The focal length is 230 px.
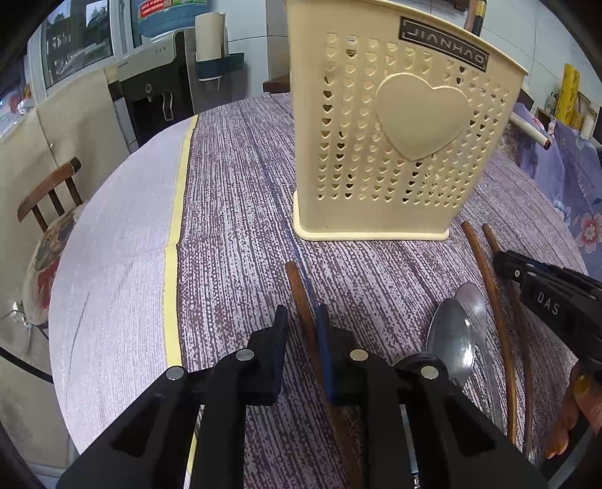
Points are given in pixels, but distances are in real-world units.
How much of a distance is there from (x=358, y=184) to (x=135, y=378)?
181 millimetres

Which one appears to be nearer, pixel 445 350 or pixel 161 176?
pixel 445 350

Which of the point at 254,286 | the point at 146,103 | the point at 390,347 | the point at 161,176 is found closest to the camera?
the point at 390,347

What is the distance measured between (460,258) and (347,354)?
14.0 centimetres

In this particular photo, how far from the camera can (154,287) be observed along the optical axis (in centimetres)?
13.7

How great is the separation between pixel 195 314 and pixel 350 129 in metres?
0.13

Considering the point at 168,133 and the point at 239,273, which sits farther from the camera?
the point at 168,133

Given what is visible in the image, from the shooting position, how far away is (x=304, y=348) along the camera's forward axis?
118 millimetres

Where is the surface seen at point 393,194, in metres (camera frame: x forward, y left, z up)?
(0.135, -0.058, 0.037)

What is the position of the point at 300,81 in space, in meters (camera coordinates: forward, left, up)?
(0.082, 0.001, 0.076)

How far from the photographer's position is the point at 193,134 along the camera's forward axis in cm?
29.4

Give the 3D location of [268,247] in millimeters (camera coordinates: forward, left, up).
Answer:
(160, 23, 4)

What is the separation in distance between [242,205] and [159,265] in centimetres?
8.5

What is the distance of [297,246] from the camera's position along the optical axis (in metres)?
0.16

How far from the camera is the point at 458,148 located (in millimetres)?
103

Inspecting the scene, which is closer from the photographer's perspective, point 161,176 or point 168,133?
point 161,176

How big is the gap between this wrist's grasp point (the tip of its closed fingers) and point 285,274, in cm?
2.9

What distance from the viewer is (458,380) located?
0.296 feet

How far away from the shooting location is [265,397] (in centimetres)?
6.1

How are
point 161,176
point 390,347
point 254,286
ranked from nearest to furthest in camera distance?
point 390,347, point 254,286, point 161,176

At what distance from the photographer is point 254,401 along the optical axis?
0.06m

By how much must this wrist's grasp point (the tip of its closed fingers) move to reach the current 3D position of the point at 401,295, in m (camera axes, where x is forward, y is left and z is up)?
(0.007, -0.064, 0.007)

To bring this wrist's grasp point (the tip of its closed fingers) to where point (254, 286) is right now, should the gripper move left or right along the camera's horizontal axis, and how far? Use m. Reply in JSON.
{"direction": "left", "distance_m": 0.029}

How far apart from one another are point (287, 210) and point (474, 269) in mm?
163

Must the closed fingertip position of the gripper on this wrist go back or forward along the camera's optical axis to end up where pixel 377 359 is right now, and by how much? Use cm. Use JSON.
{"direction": "back", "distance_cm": 5.9}

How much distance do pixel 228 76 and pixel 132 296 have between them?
0.81 m

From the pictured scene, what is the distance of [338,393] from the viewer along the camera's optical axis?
61mm
